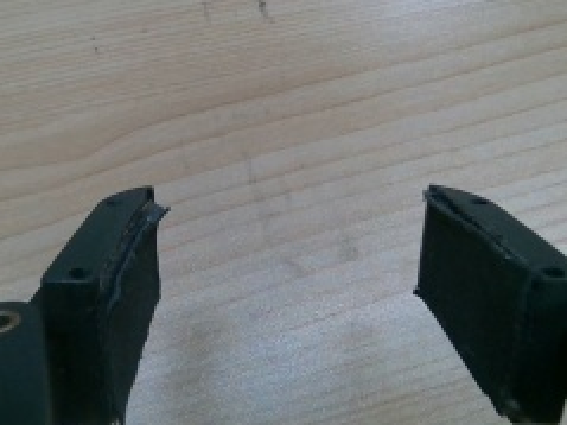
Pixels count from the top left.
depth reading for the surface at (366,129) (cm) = 16.8
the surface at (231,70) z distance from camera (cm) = 17.8
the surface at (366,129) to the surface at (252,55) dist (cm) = 4.9
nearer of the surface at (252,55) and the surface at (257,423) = surface at (257,423)
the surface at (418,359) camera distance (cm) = 13.6
